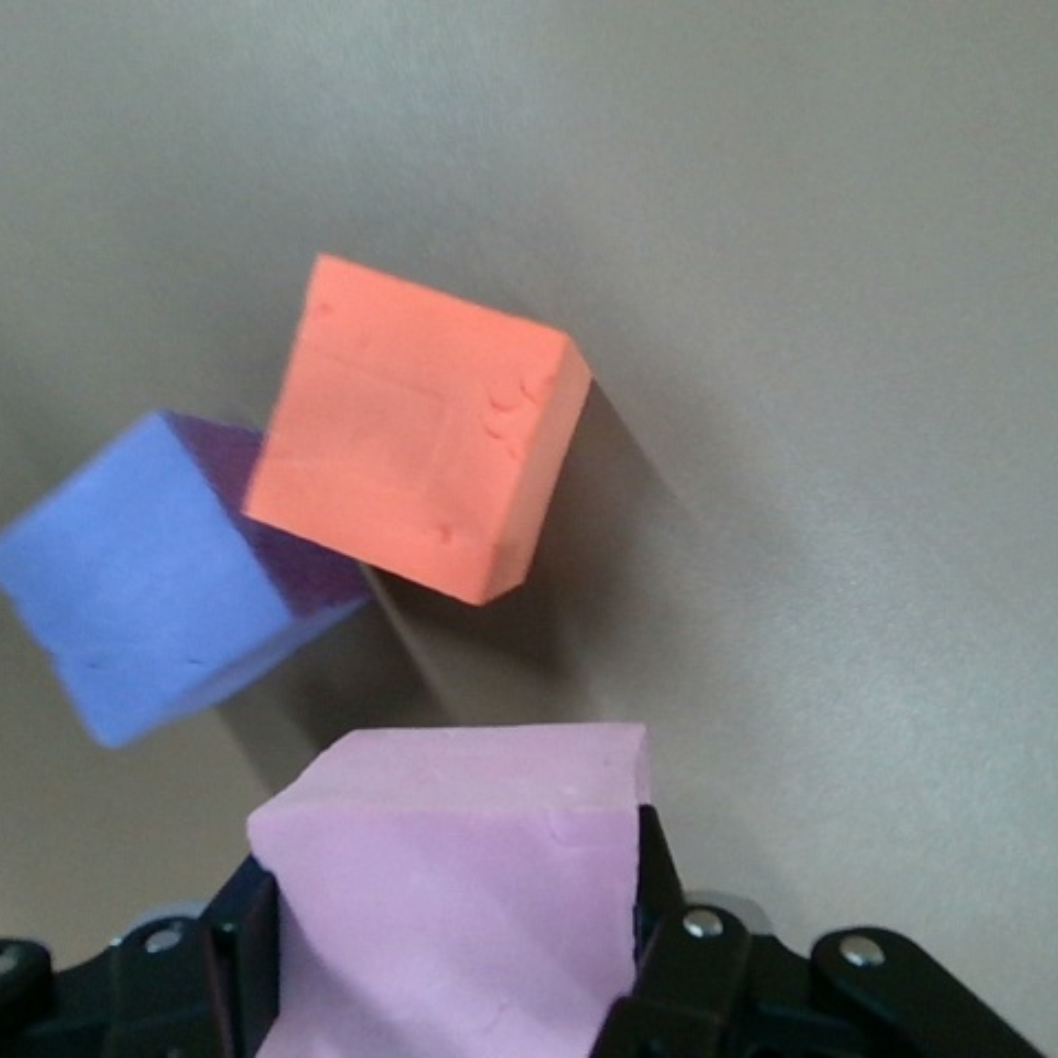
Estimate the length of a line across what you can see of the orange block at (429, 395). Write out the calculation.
Actual size ≈ 6.1 cm
Opposite edges: (373, 565), (461, 300)
Apparent size = √((461 − 373)² + (565 − 300)²) = 279 px
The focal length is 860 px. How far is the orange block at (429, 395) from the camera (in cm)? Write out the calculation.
Distance = focal length × actual size / apparent size = 860 × 6.1 / 279 = 18.8 cm
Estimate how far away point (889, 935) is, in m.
0.106
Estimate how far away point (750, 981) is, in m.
0.104
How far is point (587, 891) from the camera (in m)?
0.123
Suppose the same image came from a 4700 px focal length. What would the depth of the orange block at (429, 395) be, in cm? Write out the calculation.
Distance = focal length × actual size / apparent size = 4700 × 6.1 / 279 = 102.8 cm
